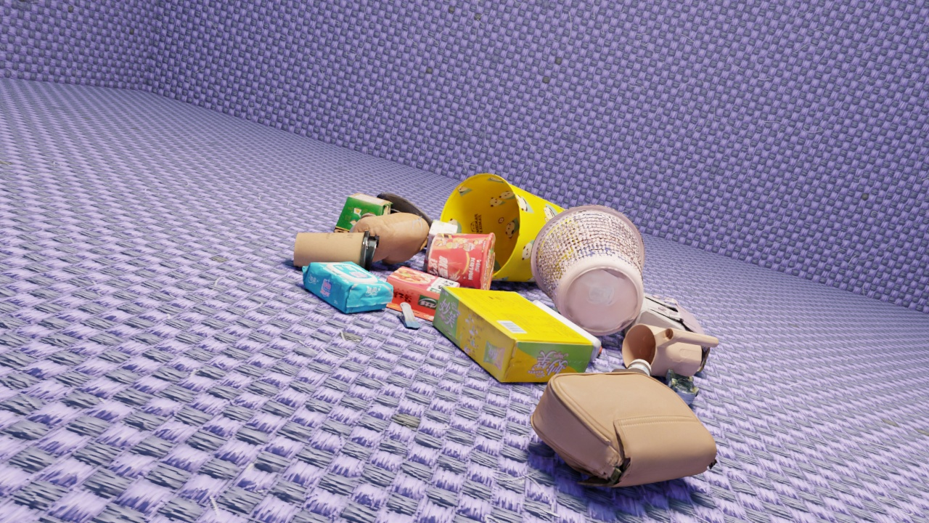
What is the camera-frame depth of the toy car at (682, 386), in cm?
105.0
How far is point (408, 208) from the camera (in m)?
1.51
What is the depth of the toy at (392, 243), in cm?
132.0
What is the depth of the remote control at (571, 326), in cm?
110.9
